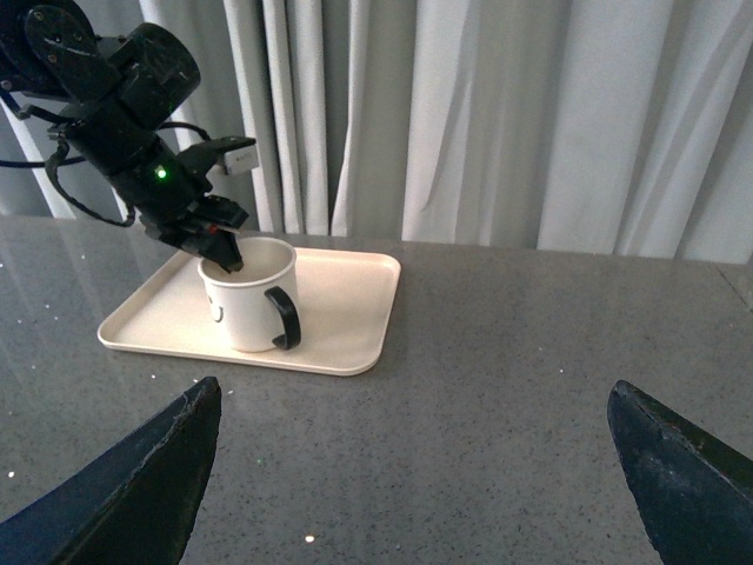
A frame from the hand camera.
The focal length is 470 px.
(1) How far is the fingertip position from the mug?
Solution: 34.9 cm.
